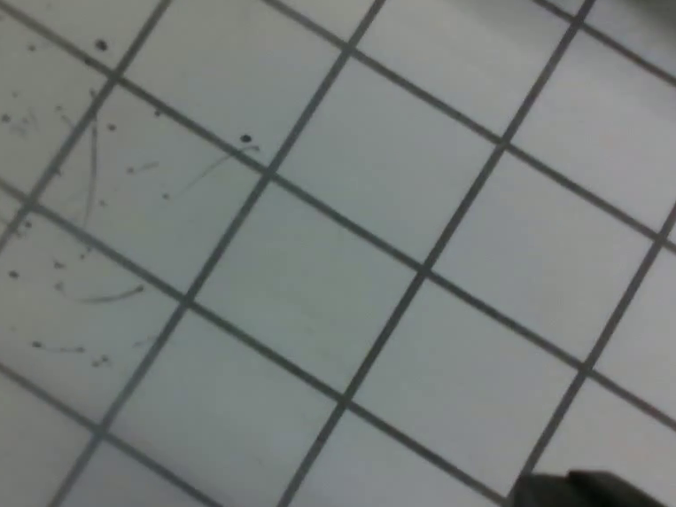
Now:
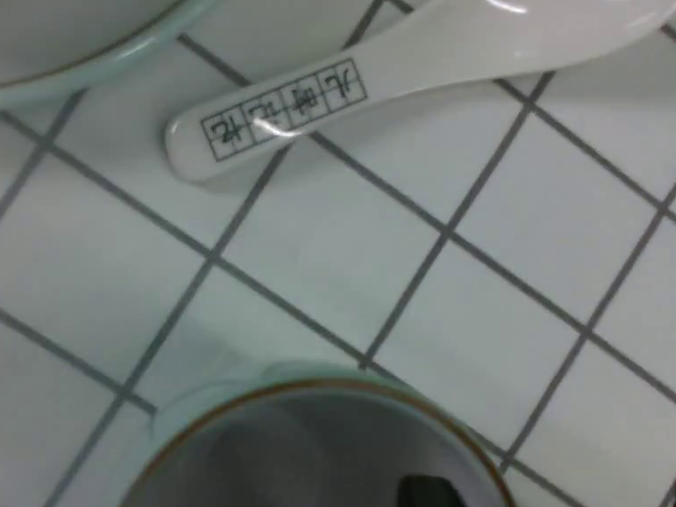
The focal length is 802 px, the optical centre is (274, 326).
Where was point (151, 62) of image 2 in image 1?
out of view
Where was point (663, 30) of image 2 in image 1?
out of view
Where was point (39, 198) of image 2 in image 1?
out of view
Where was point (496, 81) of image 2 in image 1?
out of view
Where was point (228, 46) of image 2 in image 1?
out of view
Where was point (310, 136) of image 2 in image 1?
out of view
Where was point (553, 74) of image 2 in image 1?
out of view
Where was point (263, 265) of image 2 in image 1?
out of view
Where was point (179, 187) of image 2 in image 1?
out of view
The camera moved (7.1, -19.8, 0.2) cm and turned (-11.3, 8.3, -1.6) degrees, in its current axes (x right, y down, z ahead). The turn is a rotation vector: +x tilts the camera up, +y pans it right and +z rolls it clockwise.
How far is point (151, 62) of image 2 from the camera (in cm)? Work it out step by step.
In image 1: out of view, so can't triangulate
Depth by eye ≈ 19.9 cm
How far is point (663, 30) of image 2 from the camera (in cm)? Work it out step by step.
In image 1: out of view, so can't triangulate
Depth by eye ≈ 22.4 cm
